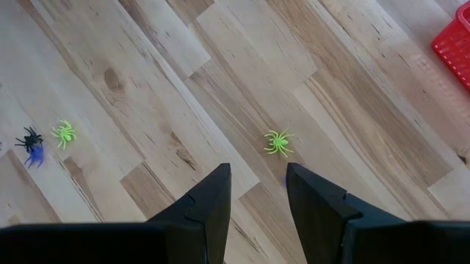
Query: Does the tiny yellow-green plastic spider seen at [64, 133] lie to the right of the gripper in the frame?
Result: No.
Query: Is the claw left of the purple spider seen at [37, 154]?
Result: No.
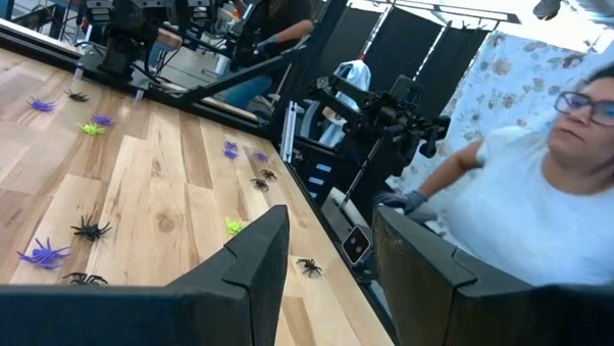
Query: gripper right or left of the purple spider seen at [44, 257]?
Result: Right.
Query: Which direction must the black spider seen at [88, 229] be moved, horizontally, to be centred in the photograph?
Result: Right.
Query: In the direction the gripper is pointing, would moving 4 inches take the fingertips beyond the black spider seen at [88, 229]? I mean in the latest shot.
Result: No.
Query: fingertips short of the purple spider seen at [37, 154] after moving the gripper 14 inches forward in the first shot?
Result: No.
